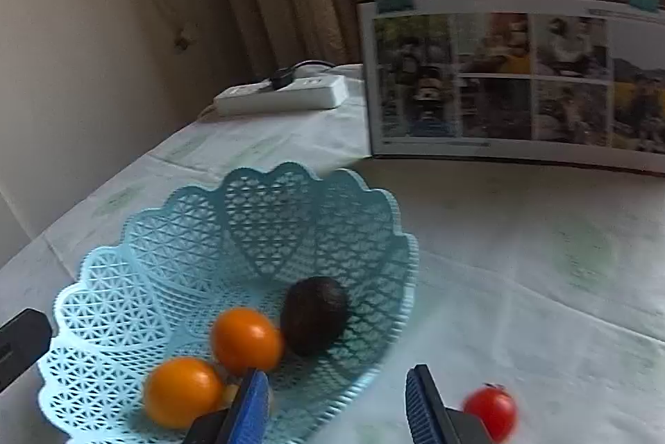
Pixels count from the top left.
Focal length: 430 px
(1) Poking the blue basket near (175, 256) so it moves away from the image's vertical centre line: right or left side?
Solution: Right
(2) After a pan to centre the blue basket near (175, 256) that stops halfway, on which side of centre does the blue basket near (175, 256) remain, left or right?
Solution: Left
